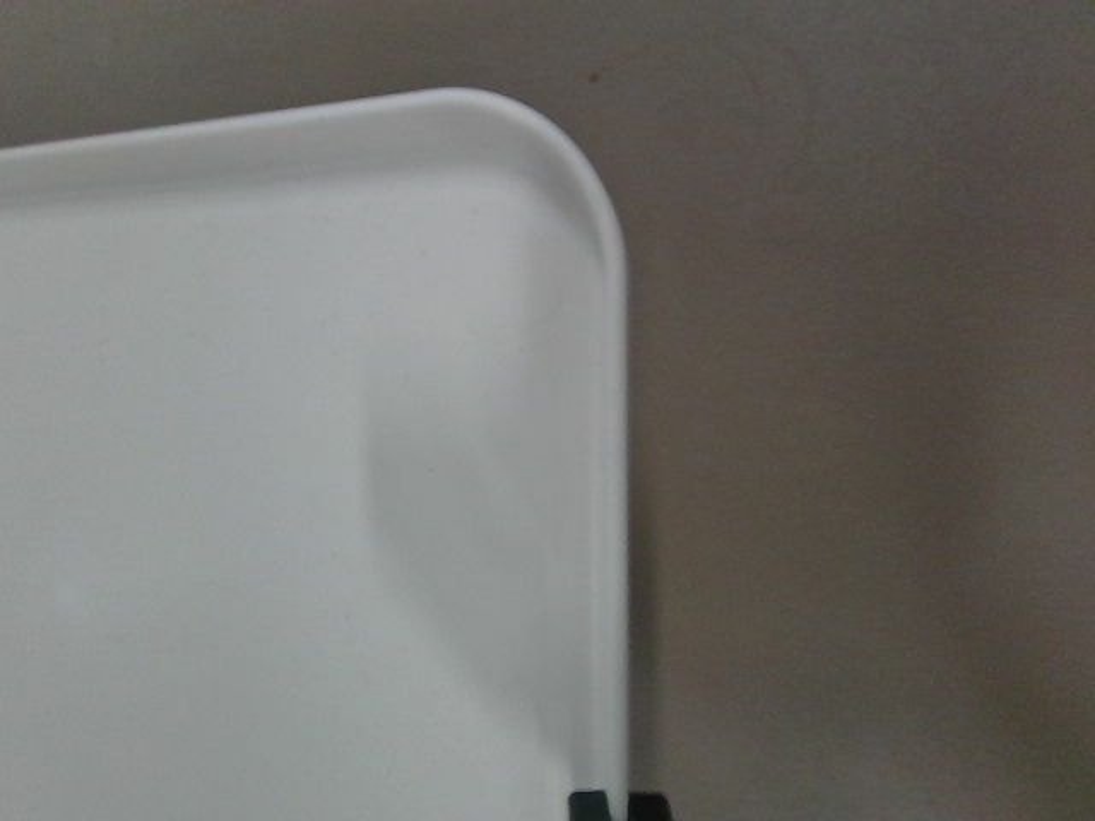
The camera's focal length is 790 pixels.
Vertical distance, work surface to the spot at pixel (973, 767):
0 mm.
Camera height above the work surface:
282 mm.
